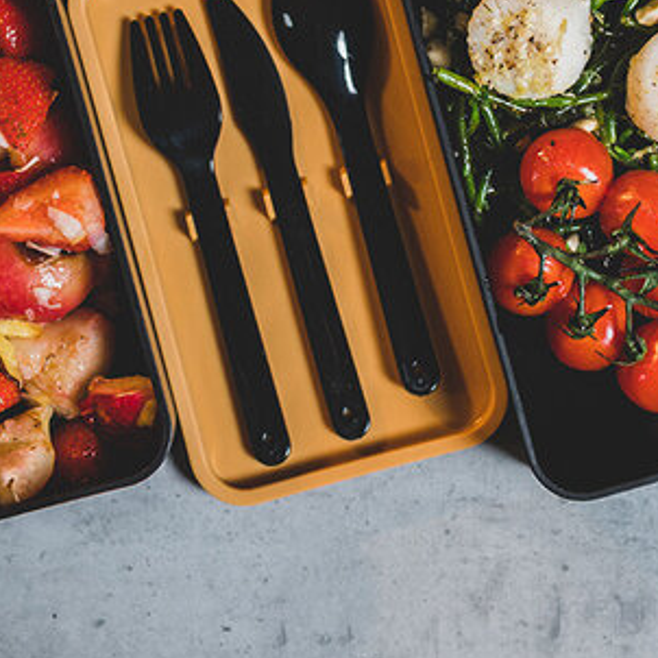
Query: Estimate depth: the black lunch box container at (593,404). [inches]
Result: Approximately 20.1 inches
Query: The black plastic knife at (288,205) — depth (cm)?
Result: Approximately 50.6 centimeters
